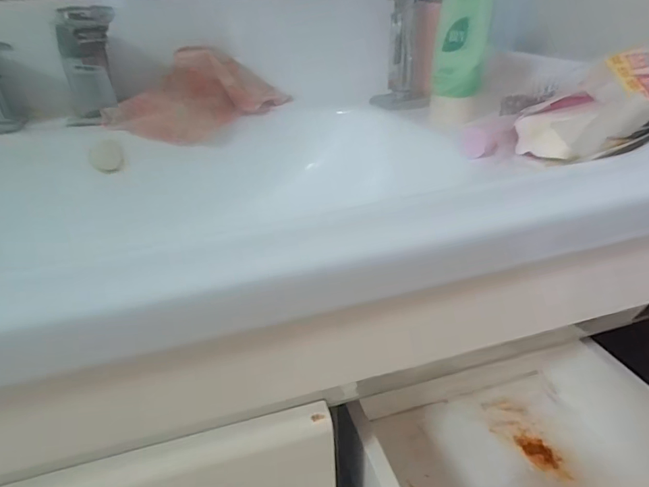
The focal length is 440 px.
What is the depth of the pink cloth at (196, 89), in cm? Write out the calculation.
Edges: (103, 118), (291, 98)
Physical size: about 21.1 cm
Size in pixels = sqrt((291 - 103)^2 + (118 - 98)^2) = 189 px
Depth = focal length * physical size / size in pixels = 440 * 21.1 / 189 = 49.1 cm
